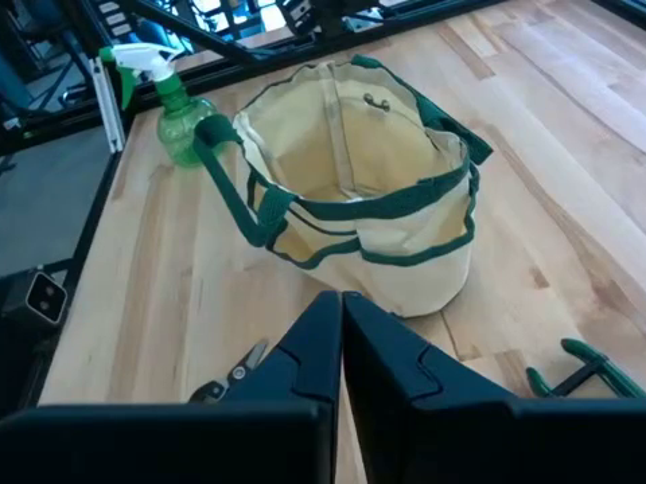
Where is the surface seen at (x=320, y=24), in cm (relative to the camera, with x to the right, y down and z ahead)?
(-0.4, -34.3, 68.7)

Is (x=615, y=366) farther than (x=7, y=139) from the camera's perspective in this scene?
No

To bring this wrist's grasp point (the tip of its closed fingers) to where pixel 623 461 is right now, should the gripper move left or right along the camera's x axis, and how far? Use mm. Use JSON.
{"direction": "right", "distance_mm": 19}

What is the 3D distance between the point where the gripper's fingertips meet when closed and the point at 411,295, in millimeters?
213

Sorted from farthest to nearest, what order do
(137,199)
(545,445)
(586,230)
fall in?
(137,199), (586,230), (545,445)

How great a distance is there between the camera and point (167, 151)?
573 millimetres

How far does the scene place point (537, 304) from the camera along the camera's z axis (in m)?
0.338

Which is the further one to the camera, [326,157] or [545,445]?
[326,157]

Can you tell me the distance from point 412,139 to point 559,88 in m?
0.276

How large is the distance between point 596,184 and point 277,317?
313mm

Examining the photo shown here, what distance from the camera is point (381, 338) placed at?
8.0 centimetres

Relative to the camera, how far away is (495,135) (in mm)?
484

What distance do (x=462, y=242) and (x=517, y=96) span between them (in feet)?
1.100

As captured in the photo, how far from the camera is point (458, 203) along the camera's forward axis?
27.2 cm

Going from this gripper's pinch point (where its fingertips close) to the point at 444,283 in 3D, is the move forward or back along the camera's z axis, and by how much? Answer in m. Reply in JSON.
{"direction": "forward", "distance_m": 0.199}

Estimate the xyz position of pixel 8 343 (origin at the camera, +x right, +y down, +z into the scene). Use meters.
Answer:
(-0.321, 0.104, 0.430)

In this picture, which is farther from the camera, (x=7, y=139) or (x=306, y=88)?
(x=7, y=139)

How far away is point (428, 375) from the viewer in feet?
0.218

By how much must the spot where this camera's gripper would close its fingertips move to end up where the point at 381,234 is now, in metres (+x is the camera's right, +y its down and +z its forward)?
(0.029, -0.023, 0.159)

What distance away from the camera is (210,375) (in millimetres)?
359

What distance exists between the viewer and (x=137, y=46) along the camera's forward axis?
0.498 meters

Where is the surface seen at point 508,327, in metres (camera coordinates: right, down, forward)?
(0.138, 0.064, 0.331)

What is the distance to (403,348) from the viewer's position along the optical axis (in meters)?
0.076

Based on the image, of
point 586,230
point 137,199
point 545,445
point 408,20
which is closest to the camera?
point 545,445

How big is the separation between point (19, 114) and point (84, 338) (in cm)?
55.6

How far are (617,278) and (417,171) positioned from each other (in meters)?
0.170

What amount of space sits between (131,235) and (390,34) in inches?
20.13
